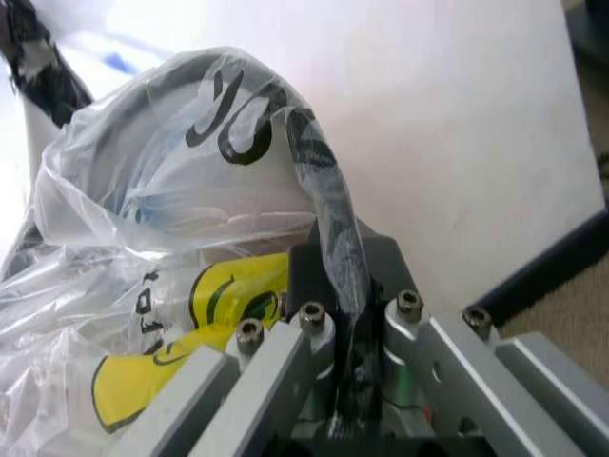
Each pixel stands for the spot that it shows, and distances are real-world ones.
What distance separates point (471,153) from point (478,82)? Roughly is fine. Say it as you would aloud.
seven centimetres
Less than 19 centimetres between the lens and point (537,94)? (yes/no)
no
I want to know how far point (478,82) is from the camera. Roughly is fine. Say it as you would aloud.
thirty-seven centimetres
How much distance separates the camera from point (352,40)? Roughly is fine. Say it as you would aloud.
thirty-five centimetres
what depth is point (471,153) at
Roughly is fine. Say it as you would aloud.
thirty-nine centimetres
